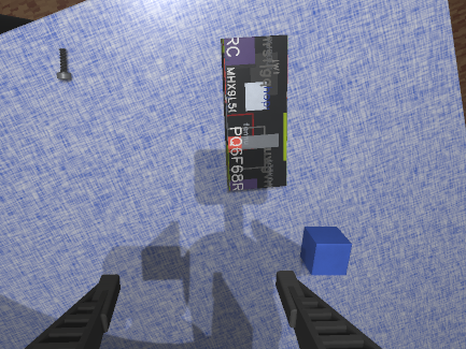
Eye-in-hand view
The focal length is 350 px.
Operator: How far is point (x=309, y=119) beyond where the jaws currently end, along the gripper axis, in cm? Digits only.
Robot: 29.4
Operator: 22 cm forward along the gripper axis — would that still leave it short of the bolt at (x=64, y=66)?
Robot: yes
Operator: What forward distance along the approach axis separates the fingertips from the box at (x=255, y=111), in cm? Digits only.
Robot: 26.8
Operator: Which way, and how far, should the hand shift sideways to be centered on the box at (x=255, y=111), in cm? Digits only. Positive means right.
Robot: 7.1
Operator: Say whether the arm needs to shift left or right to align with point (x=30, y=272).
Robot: left
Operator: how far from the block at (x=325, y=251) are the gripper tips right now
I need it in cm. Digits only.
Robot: 33.3
